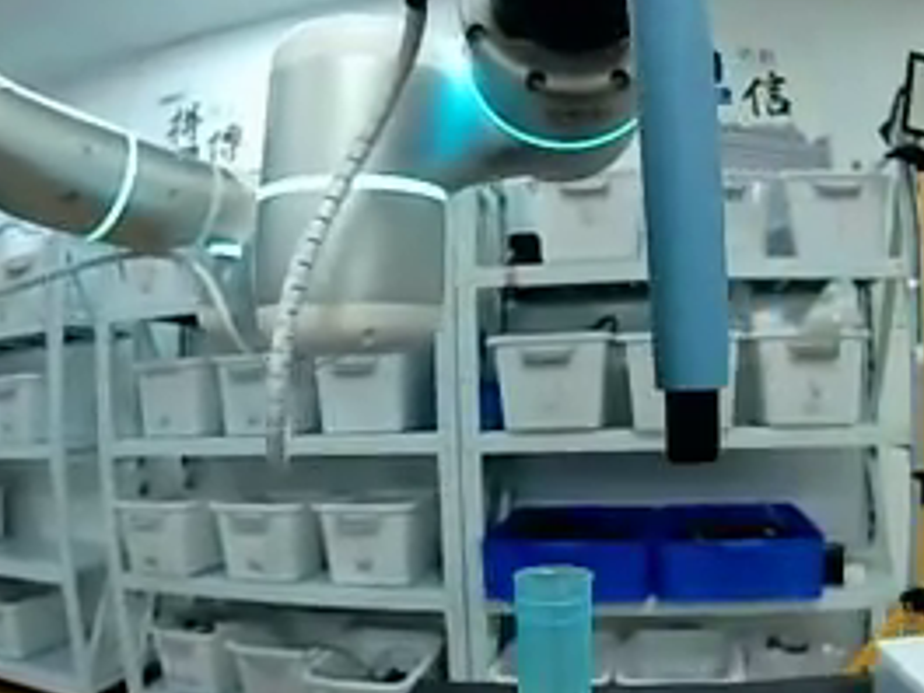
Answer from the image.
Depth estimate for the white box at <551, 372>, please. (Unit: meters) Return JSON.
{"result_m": 1.78}
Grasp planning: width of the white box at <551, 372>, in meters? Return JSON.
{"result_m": 0.25}
